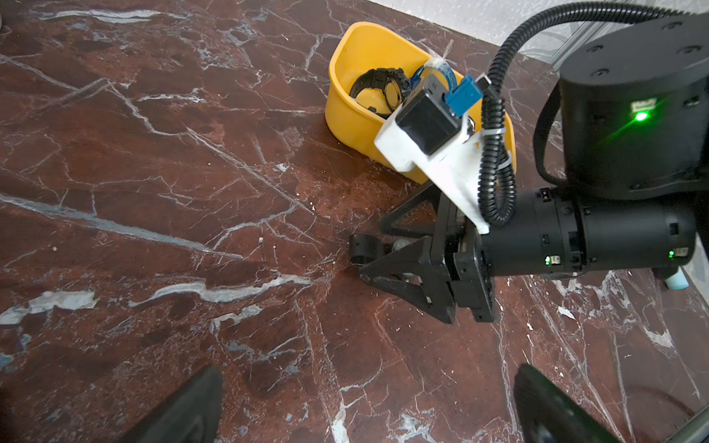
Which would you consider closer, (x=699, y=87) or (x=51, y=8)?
(x=699, y=87)

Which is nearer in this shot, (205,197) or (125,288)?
(125,288)

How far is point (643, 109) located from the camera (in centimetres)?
11.0

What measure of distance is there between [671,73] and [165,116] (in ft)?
1.14

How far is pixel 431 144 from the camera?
0.16 m

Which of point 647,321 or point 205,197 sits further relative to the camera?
point 647,321

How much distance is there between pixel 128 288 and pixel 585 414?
26.0 centimetres

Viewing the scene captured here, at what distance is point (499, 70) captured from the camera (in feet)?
0.48

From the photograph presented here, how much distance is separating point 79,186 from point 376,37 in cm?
33.9

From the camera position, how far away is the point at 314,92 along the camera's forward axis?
1.202 feet

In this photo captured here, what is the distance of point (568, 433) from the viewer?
68 millimetres

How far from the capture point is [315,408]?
21.9 centimetres

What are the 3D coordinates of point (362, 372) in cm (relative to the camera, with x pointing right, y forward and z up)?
(0.8, 24.1, -11.7)

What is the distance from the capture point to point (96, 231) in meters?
0.22

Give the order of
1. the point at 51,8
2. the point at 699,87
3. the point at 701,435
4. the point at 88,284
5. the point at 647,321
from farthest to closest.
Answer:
1. the point at 647,321
2. the point at 701,435
3. the point at 51,8
4. the point at 88,284
5. the point at 699,87

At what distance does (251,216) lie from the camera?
267 millimetres

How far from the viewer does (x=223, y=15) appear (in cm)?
36.8

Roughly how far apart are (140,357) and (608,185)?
29.3 centimetres

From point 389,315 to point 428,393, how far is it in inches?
2.72

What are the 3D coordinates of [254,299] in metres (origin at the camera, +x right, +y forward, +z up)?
(-0.079, 0.238, -0.059)

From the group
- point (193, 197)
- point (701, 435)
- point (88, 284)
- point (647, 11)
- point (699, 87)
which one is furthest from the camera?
point (701, 435)

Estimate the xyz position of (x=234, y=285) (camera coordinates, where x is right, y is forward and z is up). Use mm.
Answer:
(-95, 237, -48)

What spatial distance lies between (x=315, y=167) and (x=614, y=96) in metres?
0.25
